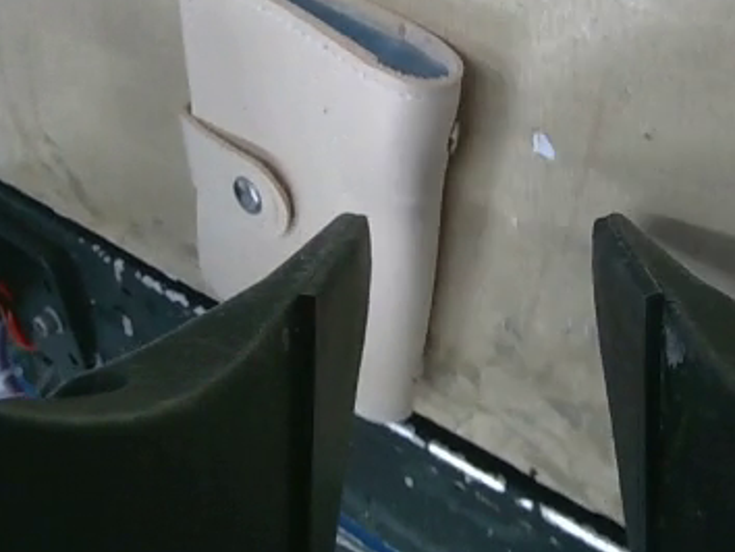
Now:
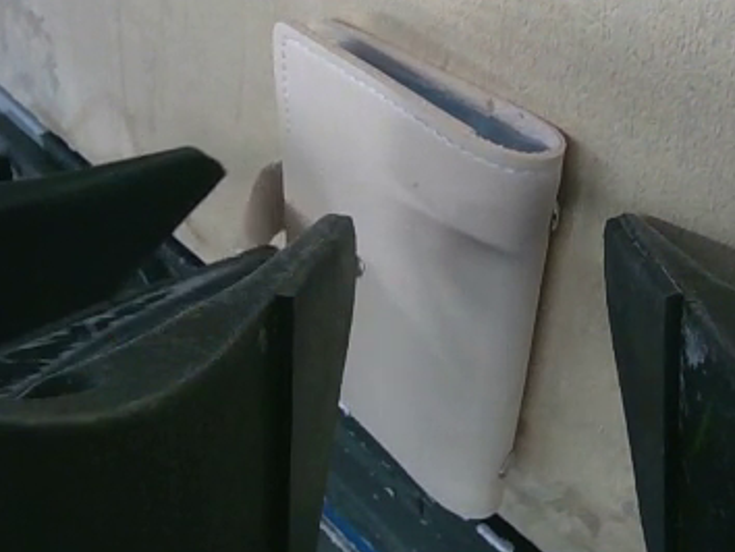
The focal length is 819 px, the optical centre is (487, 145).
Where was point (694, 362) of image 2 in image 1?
on the gripper
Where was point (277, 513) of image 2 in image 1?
on the gripper
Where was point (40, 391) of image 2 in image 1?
on the gripper
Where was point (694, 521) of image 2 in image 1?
on the gripper
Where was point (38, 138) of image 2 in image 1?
out of view
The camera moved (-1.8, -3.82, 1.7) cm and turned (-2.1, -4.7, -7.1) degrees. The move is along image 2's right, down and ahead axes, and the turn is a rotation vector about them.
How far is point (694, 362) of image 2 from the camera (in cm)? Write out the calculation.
In image 1: it moves with the camera, so can't triangulate
Depth by eye ≈ 8.9 cm
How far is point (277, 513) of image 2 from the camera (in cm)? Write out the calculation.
In image 1: it moves with the camera, so can't triangulate
Depth by eye ≈ 9.4 cm
